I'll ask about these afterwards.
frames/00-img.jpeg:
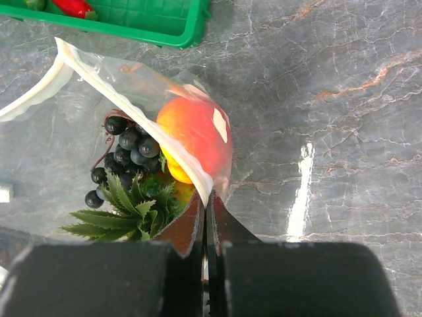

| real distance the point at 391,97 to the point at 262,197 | 19cm |
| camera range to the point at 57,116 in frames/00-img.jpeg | 42cm |
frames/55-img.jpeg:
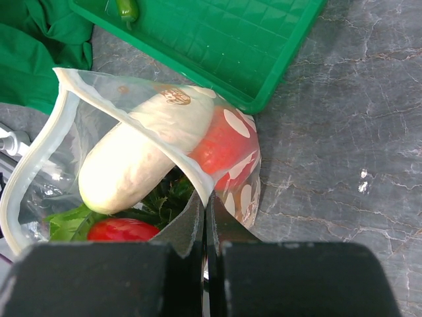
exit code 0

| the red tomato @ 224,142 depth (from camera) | 18cm |
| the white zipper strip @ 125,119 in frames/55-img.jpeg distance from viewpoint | 14cm |
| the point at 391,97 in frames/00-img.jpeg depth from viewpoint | 28cm |
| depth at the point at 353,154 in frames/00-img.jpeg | 30cm |
